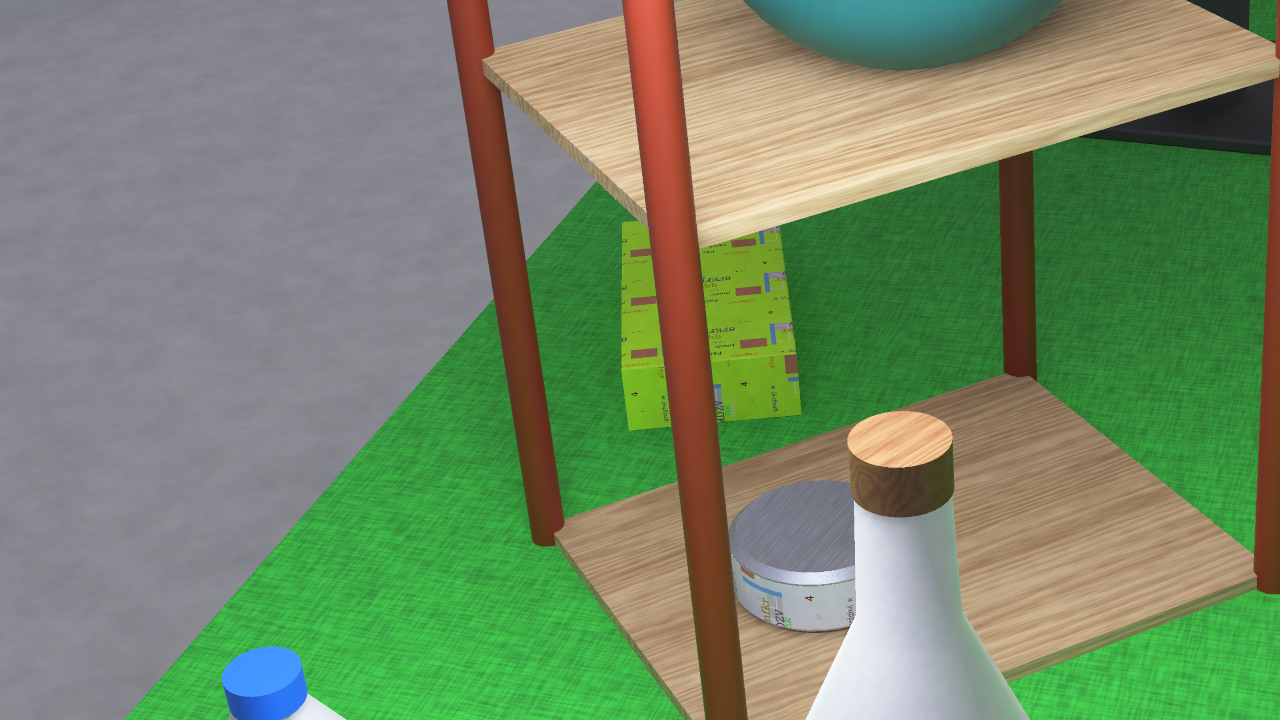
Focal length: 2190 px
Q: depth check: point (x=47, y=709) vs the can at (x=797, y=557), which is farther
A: Point (x=47, y=709), it's more distant.
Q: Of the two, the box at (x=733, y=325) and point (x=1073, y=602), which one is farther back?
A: The box at (x=733, y=325) is farther.
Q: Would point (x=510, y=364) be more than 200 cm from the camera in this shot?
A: Nope.
